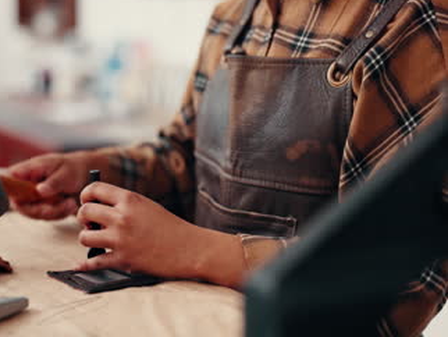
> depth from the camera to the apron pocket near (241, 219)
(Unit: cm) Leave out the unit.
125
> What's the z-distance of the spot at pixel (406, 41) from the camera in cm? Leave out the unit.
114
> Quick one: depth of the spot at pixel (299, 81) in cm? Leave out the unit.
121
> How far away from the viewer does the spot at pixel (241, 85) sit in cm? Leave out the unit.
126
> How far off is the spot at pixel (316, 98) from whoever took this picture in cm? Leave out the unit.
119
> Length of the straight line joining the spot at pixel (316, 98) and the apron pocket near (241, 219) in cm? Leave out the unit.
15
